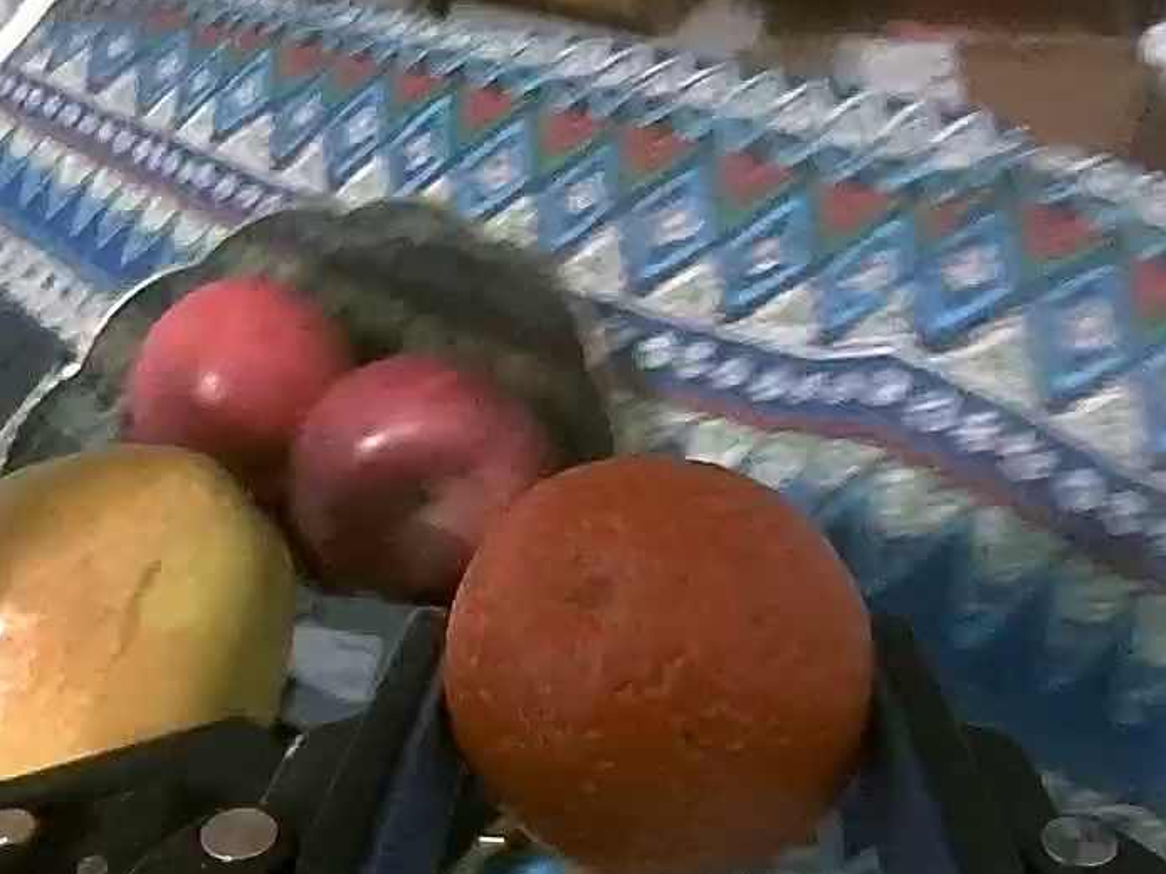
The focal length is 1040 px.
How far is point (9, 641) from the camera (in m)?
0.130
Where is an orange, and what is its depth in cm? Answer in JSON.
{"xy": [657, 642], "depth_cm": 8.9}
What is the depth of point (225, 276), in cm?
30.4
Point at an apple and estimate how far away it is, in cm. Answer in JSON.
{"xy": [414, 452], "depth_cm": 26.0}
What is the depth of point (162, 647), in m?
0.140
